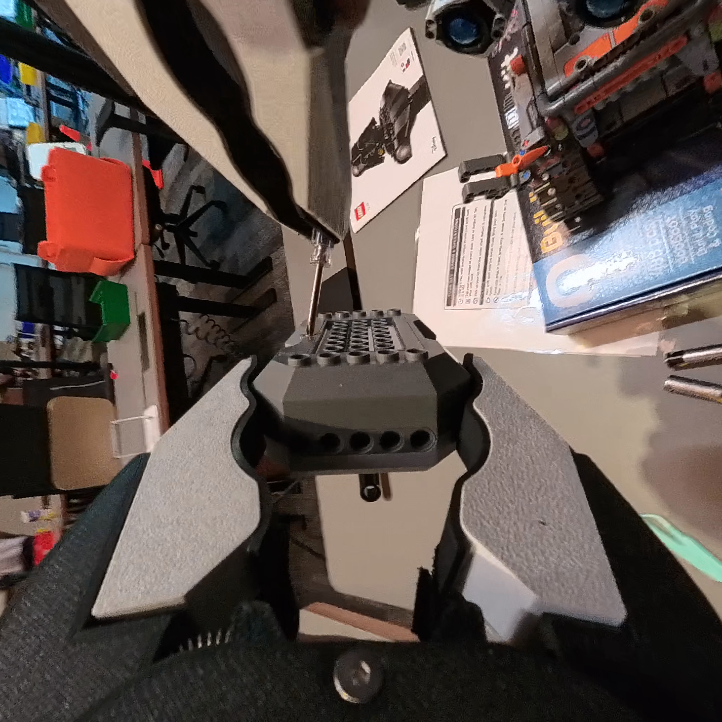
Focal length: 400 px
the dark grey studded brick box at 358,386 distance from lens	4.1 inches
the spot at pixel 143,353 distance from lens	67.7 inches
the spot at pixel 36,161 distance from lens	77.5 inches
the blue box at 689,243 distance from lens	11.8 inches
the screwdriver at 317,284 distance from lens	6.2 inches
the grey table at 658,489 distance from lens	13.5 inches
